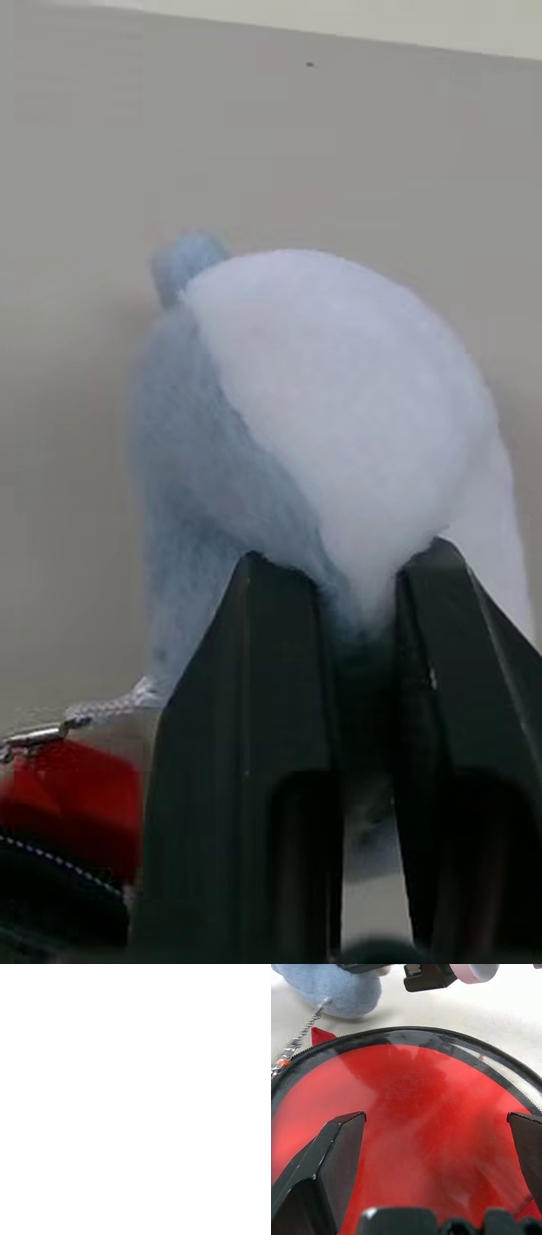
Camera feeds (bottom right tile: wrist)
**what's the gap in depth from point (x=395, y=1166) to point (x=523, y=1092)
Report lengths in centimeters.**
4.0 centimeters

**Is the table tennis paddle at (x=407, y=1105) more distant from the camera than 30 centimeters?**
nope

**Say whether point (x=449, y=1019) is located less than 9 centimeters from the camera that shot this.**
nope

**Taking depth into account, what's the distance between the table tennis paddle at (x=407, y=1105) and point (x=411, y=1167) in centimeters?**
3.6 centimeters

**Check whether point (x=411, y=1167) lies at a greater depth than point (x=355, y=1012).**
nope

